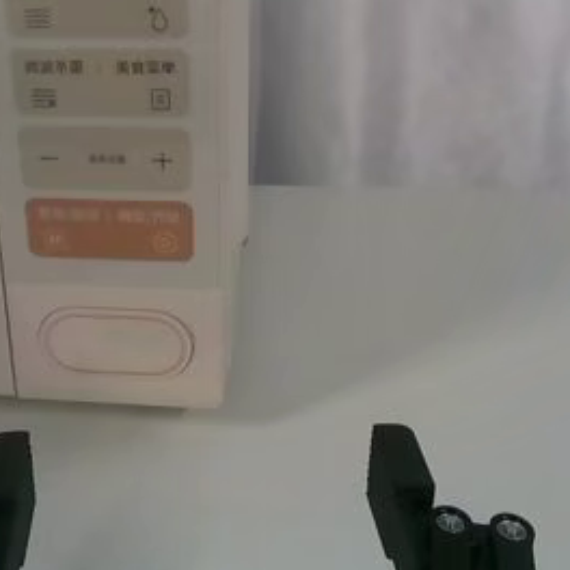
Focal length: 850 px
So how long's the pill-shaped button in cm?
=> 5.7 centimeters or so.
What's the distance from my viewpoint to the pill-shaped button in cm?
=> Its depth is about 31.5 centimeters.
